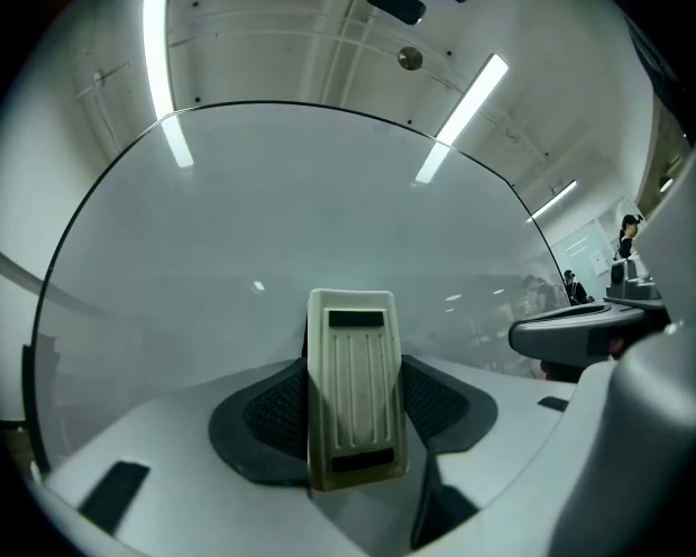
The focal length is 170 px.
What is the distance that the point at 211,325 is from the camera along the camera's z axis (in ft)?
0.318

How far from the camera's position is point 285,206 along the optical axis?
0.153m

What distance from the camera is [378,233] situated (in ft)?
0.548

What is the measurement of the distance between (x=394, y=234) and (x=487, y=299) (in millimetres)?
143

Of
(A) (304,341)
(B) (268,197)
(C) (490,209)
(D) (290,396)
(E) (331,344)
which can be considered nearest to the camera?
(D) (290,396)

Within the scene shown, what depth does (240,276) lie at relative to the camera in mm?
116

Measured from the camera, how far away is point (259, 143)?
7.53 inches

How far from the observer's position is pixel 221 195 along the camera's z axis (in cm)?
14.1

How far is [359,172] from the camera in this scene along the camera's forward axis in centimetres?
20.7

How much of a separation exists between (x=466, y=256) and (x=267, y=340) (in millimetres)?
236

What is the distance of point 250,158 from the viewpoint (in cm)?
17.3

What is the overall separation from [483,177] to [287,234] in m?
0.596

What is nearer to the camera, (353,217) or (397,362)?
(397,362)

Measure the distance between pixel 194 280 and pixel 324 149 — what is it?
0.236 meters

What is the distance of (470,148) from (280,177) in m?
3.600

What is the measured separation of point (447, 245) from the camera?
0.190 metres

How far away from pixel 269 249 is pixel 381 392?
12.9 centimetres

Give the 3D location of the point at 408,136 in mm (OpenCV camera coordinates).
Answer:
(153, -366, 345)

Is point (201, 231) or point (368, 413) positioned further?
point (201, 231)

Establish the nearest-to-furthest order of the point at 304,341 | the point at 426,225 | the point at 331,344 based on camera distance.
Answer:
the point at 331,344
the point at 304,341
the point at 426,225

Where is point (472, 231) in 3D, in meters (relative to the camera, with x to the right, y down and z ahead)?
(0.193, -0.073, 0.223)

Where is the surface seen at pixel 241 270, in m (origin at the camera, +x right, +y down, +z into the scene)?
(-0.082, -0.006, 0.118)

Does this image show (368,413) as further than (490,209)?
No
